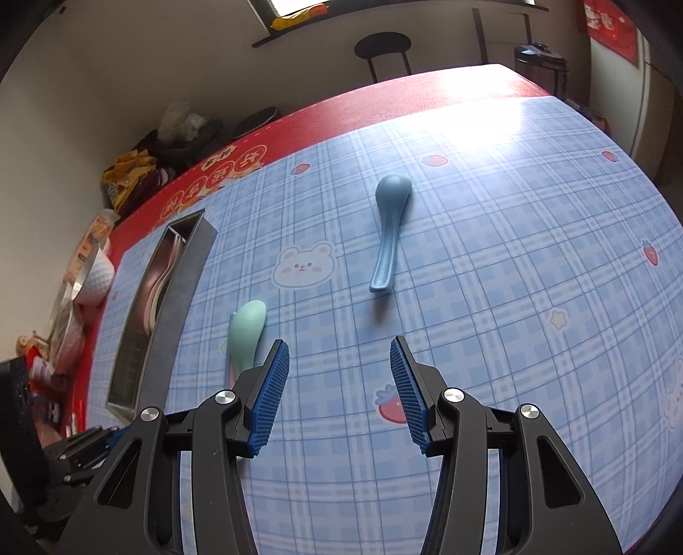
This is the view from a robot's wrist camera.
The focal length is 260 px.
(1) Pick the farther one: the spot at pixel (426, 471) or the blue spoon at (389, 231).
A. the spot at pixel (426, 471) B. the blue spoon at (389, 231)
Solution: B
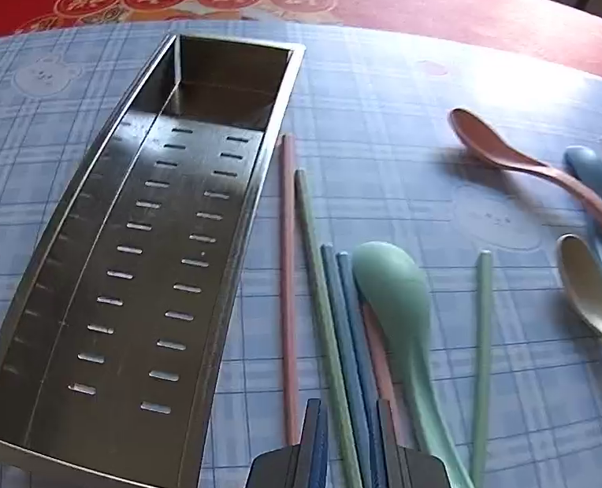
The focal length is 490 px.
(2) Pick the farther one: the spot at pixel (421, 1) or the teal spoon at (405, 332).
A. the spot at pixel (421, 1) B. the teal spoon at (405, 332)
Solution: A
